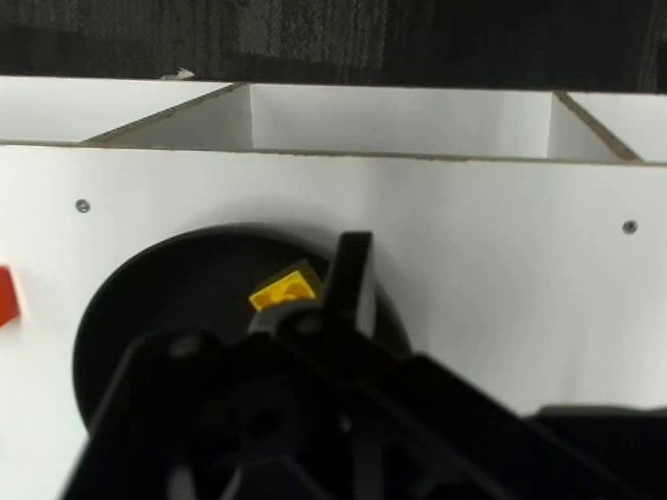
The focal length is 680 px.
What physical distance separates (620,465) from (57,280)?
40.0 cm

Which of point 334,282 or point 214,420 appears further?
point 334,282

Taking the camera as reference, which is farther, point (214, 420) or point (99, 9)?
point (99, 9)

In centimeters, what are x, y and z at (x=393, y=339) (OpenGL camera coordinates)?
(3.2, -4.7, -36.2)

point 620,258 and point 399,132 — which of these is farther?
point 399,132

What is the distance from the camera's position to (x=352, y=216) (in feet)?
1.372

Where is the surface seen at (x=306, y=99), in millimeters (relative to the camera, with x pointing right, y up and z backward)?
(-27, 160, -731)

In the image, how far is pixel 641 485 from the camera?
2.93 inches

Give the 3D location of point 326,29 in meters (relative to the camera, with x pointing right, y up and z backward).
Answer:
(-0.012, 0.400, -1.232)

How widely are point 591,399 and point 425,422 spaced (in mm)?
380

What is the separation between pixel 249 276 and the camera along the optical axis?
0.384 metres

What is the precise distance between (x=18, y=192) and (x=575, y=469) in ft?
1.337

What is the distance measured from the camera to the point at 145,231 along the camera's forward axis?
414mm

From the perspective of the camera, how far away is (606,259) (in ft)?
1.314

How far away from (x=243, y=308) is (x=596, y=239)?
213 mm

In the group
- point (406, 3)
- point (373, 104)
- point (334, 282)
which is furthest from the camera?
point (406, 3)

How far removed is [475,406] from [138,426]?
44 mm

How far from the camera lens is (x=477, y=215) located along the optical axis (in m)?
0.406

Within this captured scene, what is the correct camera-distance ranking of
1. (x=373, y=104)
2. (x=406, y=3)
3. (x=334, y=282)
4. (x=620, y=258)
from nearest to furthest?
(x=334, y=282)
(x=620, y=258)
(x=373, y=104)
(x=406, y=3)

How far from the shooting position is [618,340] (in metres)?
0.412

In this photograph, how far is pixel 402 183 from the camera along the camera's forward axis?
0.409 m

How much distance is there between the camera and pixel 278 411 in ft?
0.387

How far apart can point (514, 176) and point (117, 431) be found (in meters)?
0.337
